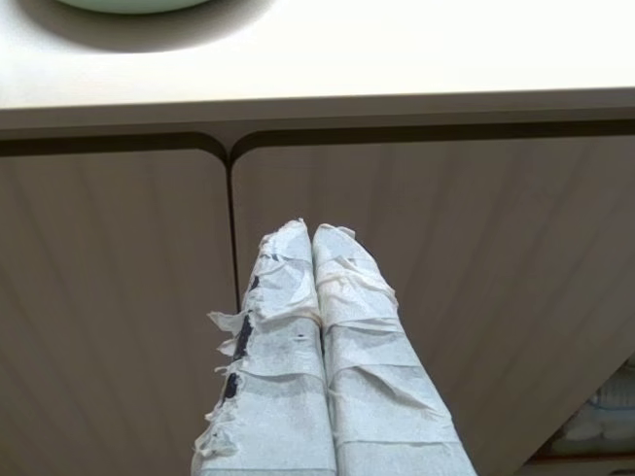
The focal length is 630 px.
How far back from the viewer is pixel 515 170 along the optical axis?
1.478 ft

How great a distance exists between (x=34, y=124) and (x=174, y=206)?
0.353ft

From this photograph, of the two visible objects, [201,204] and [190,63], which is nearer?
[190,63]

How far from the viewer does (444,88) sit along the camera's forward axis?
39.5 centimetres

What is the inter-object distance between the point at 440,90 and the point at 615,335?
38.6 cm

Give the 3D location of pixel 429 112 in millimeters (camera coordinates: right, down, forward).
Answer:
(66, -76, 402)

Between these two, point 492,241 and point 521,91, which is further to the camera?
point 492,241

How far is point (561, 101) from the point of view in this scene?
0.407 metres

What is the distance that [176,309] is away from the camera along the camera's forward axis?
0.546m

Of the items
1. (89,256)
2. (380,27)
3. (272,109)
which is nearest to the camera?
(272,109)

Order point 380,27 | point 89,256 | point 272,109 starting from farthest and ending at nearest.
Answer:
point 89,256 → point 380,27 → point 272,109

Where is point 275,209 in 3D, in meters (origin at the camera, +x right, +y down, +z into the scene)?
(-0.031, -0.020, 0.456)

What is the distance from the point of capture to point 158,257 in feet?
1.591

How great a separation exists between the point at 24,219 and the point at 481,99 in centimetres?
31.5

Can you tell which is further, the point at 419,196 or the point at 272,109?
the point at 419,196

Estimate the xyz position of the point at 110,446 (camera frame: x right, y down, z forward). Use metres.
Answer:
(-0.270, 0.271, 0.790)

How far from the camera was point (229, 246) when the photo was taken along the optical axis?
0.482 meters

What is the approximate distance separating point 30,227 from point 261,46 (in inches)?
8.18

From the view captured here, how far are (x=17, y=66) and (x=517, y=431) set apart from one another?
0.745m

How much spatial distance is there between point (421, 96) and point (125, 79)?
0.179m

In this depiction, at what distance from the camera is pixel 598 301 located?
59.8 centimetres

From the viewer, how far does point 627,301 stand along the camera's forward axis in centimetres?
60.1

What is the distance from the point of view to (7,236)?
44.9cm
